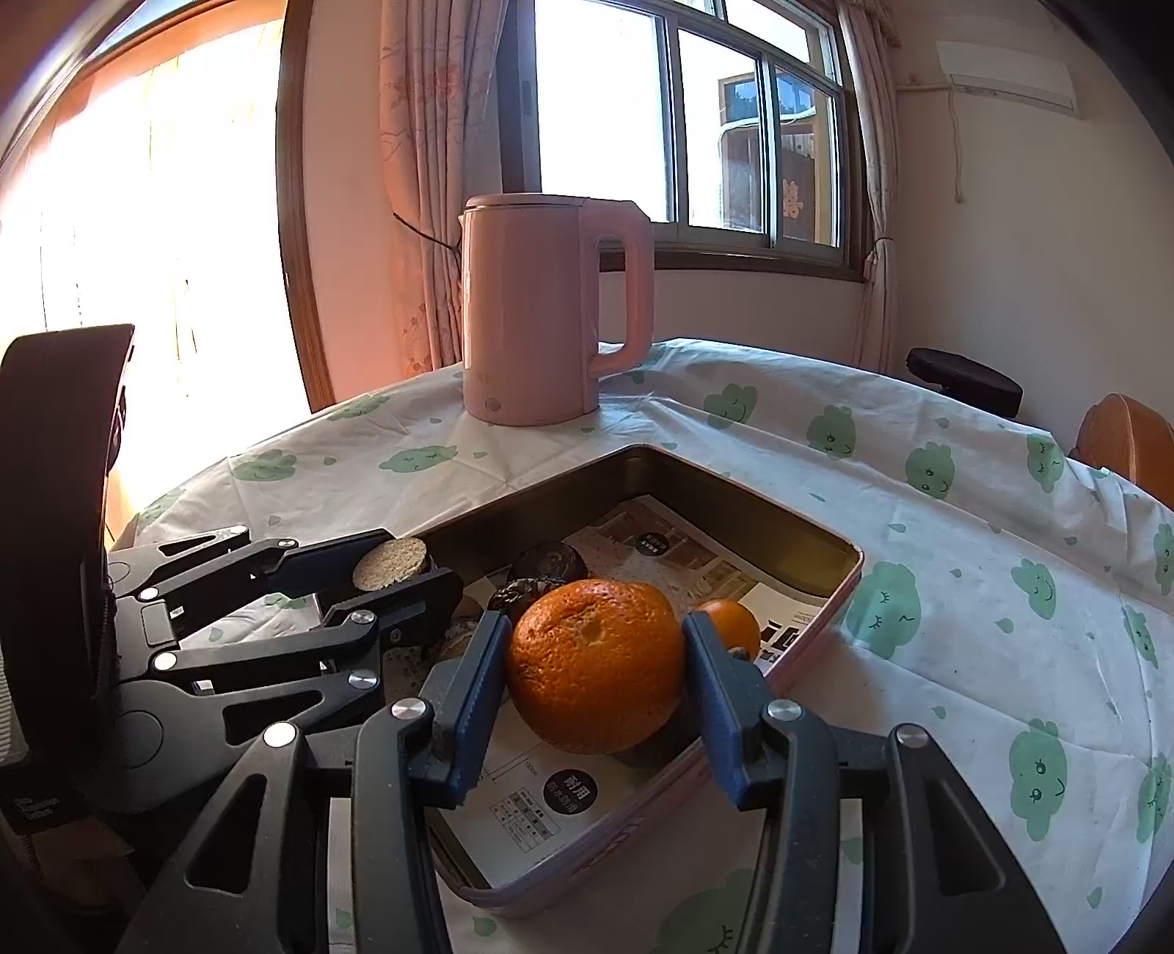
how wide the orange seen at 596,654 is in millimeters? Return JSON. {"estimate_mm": 43}
